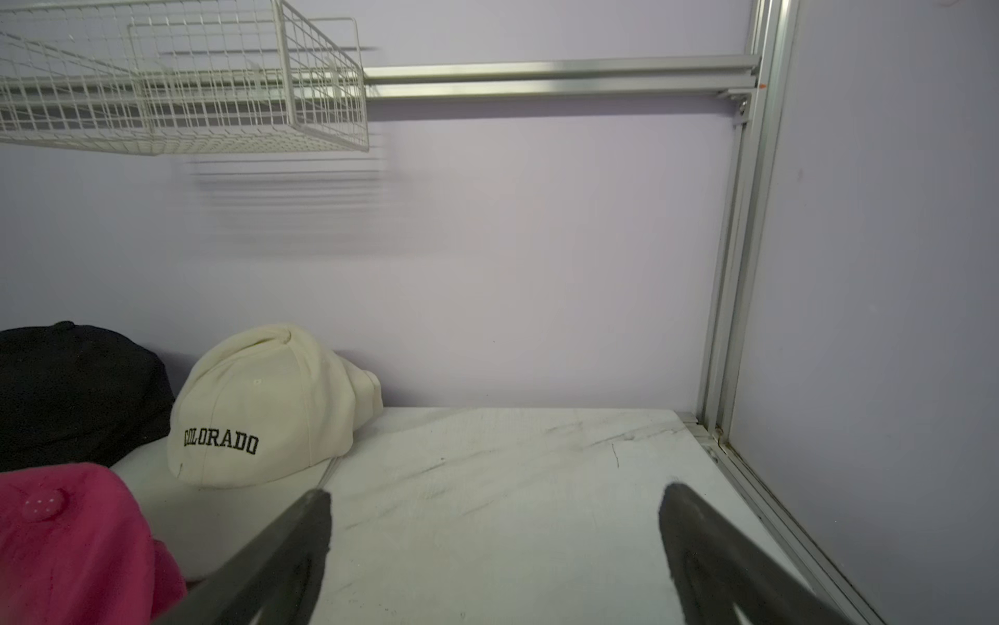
Q: The hot pink cap located at (85, 565) is the target. How far do I shift sideways and vertically to align? Use mm.
A: 228mm to the left; 120mm down.
Q: What depth would a depth sensor at the camera report for the cream fabric baseball cap located at (272, 404)? Use mm.
A: Approx. 342mm.
Q: How far to the side of the end effector does the cream fabric baseball cap located at (272, 404) lie? Use mm.
A: 219mm to the left.
Q: How far ahead along the tool axis is the hot pink cap located at (85, 565) from the TCP? Use mm.
A: Approx. 50mm.
